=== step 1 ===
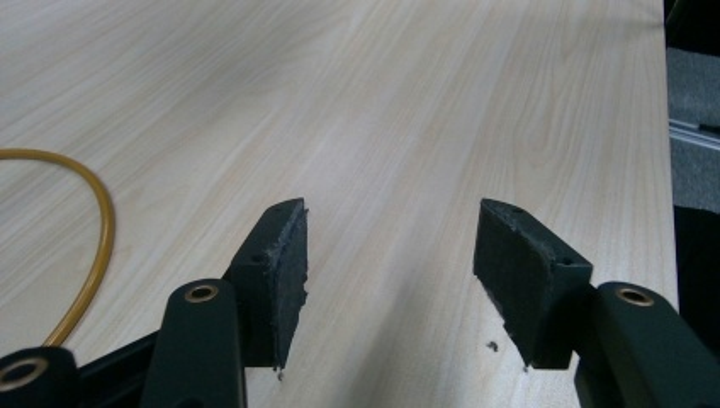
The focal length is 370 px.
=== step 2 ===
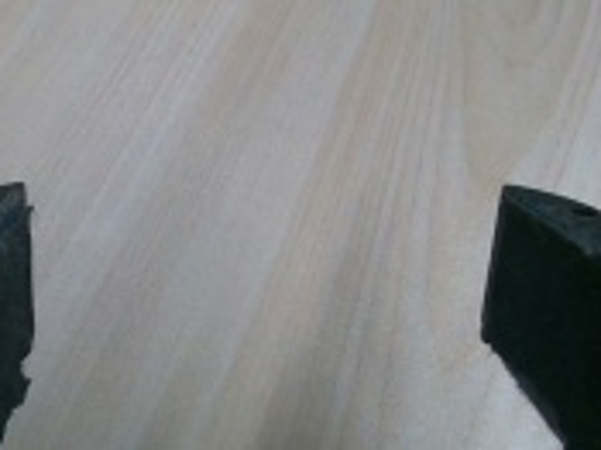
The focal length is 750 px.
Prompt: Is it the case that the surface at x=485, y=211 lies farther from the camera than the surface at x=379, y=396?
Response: Yes

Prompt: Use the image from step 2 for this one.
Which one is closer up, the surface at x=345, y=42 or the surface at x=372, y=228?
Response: The surface at x=372, y=228

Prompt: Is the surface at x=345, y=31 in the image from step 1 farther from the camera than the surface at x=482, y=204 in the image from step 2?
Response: Yes

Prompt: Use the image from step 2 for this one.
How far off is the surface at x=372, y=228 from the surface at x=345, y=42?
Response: 0.053 m

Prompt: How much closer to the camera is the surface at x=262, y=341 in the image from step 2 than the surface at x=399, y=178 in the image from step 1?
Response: 0.055 m

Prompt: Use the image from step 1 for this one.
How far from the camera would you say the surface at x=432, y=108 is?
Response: 0.237 m

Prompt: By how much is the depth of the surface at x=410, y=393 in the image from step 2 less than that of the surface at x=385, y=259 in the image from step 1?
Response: 0.027 m

